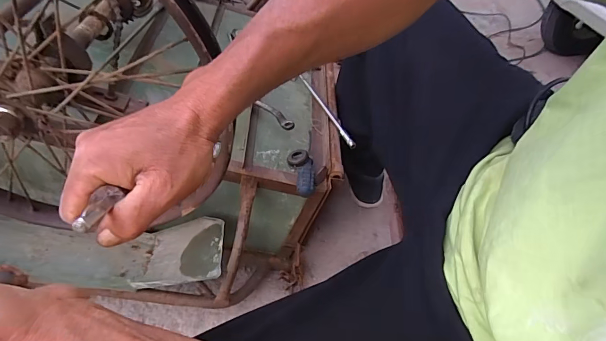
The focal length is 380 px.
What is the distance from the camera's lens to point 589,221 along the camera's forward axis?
0.724 ft

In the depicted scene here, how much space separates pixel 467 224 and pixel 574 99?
13.3cm

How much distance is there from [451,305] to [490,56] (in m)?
0.372

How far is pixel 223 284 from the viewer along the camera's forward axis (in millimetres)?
688

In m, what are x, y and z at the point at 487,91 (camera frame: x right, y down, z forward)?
(0.266, -0.113, 0.542)

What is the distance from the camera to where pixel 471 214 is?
35.3 cm

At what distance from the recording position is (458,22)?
1.830 ft

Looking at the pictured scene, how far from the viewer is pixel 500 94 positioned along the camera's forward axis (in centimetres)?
53.3

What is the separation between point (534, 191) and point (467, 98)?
0.340 metres

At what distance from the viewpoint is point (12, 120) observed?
434mm

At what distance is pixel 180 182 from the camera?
0.254m

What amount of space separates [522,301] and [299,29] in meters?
0.243

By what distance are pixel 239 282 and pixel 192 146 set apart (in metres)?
0.642

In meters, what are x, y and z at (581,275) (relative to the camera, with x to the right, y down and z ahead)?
(0.165, 0.062, 0.222)

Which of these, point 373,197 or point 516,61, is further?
point 516,61

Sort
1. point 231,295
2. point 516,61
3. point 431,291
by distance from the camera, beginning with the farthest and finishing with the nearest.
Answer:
point 516,61
point 231,295
point 431,291

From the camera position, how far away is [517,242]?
26.2 cm

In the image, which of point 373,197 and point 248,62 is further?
point 373,197

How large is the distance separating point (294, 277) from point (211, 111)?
61.1cm

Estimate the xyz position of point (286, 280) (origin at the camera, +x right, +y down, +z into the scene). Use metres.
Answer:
(-0.037, 0.240, 0.819)

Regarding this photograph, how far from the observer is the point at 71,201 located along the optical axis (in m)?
0.244

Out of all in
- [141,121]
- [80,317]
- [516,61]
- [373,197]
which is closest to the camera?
[80,317]

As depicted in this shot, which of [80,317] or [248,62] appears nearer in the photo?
[80,317]
